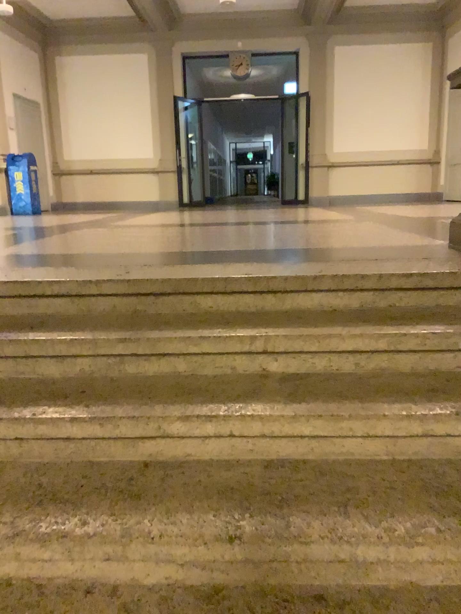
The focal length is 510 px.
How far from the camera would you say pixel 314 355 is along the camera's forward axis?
71.7 inches

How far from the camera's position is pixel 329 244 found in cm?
306

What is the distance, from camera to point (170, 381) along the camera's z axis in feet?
5.89

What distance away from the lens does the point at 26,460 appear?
156cm

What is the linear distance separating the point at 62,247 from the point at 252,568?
7.33 feet

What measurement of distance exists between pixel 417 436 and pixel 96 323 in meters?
1.26

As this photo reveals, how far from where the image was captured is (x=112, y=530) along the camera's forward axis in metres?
1.25

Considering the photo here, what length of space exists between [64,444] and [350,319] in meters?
1.12

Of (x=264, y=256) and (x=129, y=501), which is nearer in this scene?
(x=129, y=501)

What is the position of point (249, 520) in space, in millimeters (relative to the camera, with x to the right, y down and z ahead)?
(49, 540, 1253)

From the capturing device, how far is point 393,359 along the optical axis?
179 centimetres

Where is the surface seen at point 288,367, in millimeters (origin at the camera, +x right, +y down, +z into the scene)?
(207, 236, 1809)

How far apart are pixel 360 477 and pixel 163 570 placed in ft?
1.91

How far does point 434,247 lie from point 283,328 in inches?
51.4

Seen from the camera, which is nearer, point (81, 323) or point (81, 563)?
point (81, 563)

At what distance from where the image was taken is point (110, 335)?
185cm

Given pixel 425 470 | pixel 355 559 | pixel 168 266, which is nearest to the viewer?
pixel 355 559

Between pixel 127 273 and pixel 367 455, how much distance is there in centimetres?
123

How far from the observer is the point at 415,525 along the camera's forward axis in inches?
48.3

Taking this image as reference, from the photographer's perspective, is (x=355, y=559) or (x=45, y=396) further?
(x=45, y=396)

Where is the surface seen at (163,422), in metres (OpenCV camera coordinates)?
(-0.20, 0.37, 1.53)

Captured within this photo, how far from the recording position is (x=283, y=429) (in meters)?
1.52

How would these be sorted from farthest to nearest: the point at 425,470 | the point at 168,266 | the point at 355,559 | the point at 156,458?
the point at 168,266, the point at 156,458, the point at 425,470, the point at 355,559
